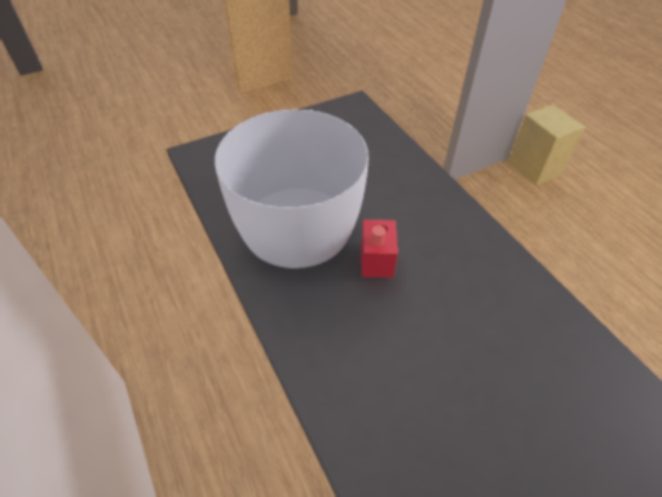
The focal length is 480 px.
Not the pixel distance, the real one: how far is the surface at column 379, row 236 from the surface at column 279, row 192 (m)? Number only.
0.277
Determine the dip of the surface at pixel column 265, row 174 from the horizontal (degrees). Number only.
79
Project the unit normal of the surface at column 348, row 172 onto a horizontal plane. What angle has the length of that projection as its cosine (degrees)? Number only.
8
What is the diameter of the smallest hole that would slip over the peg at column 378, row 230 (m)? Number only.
0.021
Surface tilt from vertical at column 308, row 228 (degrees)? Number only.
3
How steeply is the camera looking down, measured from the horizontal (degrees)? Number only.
50
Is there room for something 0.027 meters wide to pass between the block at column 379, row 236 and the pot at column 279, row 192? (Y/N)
N
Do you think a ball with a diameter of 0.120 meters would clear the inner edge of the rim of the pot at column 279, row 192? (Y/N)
Y
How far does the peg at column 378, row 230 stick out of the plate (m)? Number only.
0.026
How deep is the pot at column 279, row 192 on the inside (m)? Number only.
0.168
